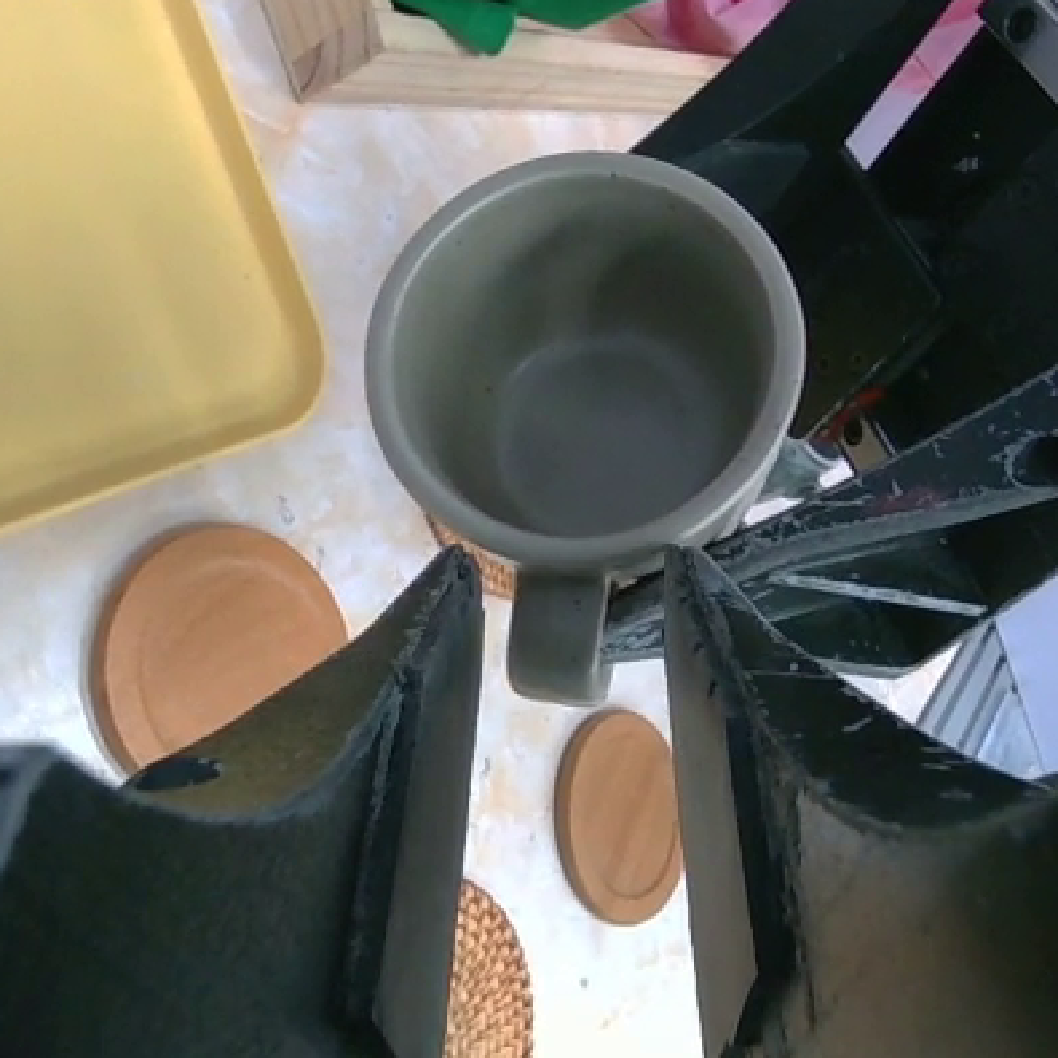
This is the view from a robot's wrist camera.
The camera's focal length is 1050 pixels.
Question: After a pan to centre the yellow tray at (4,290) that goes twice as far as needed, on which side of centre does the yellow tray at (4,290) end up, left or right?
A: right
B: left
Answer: A: right

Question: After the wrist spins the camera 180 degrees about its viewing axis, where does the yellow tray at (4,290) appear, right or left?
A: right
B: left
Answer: A: right

